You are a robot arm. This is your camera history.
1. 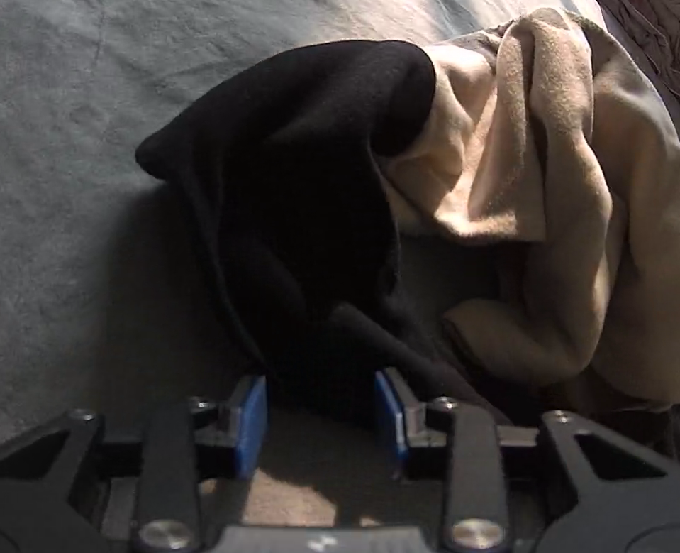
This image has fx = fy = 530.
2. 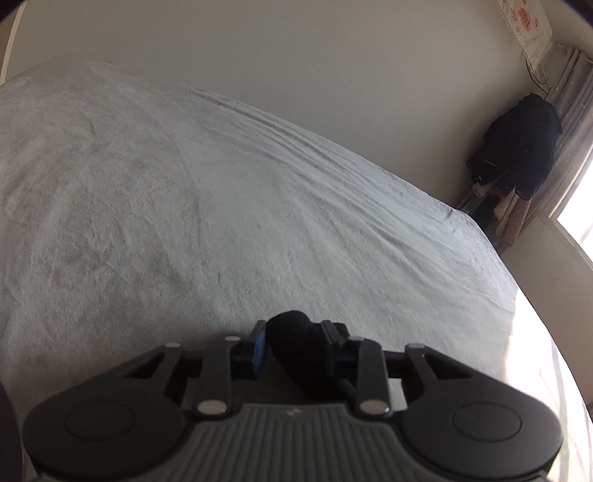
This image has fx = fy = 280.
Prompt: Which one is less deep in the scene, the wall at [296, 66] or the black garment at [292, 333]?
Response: The black garment.

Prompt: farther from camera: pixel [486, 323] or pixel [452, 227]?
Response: Pixel [452, 227].

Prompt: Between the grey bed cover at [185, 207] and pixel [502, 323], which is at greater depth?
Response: Pixel [502, 323].

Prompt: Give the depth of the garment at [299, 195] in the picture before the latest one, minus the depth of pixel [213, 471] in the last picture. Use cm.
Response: 10.8 cm.

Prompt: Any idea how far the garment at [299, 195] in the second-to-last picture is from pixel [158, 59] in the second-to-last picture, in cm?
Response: 8.4 cm.

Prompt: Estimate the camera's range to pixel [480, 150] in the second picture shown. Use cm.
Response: 153.6 cm.

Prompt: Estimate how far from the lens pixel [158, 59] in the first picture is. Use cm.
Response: 17.6 cm.

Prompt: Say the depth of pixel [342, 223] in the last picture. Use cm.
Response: 34.7 cm.

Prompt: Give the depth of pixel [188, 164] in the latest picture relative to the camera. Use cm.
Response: 27.6 cm.

